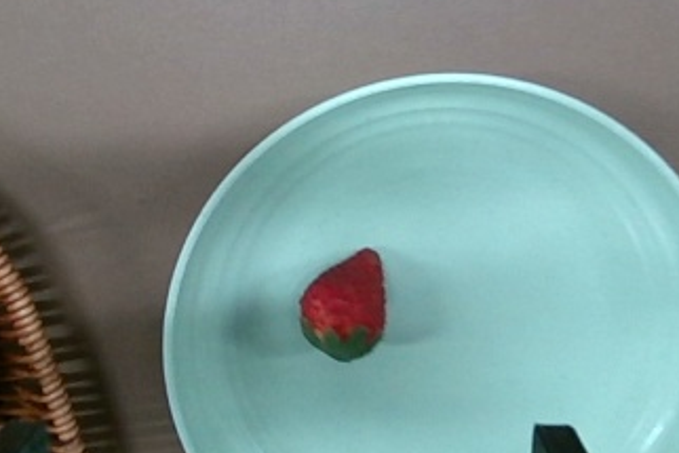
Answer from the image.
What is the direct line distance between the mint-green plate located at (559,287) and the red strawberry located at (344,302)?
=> 8.4 centimetres
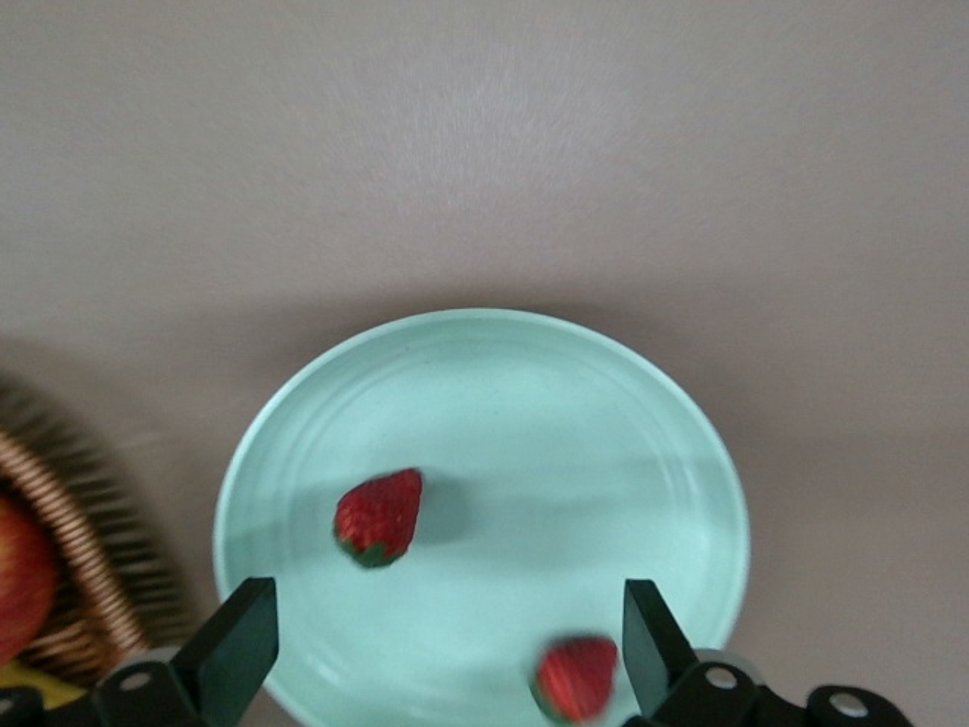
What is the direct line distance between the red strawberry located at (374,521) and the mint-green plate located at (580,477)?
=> 8.2 centimetres
